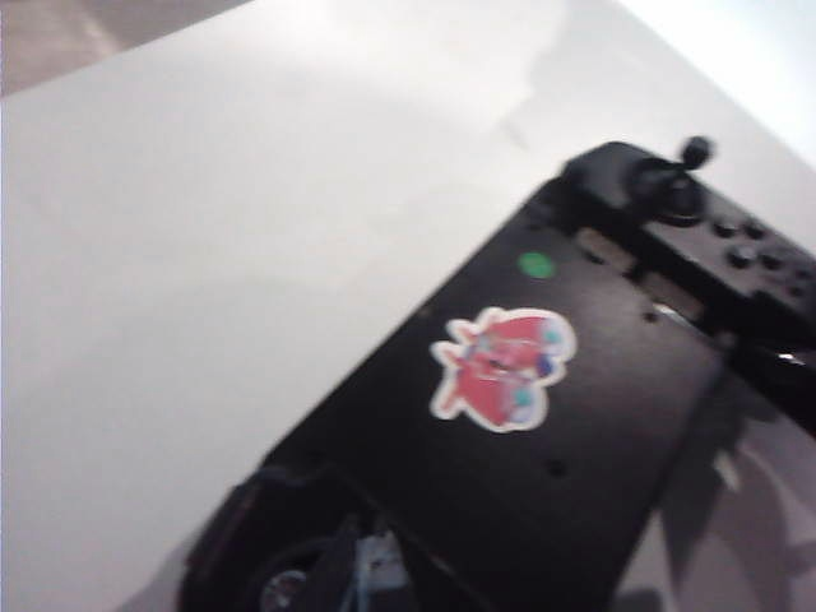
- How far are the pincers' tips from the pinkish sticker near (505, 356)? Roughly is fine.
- 9 cm.
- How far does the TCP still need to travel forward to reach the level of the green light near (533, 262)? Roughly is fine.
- 11 cm.
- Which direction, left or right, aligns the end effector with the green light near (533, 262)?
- Right.
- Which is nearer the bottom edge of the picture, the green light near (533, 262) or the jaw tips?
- The jaw tips.
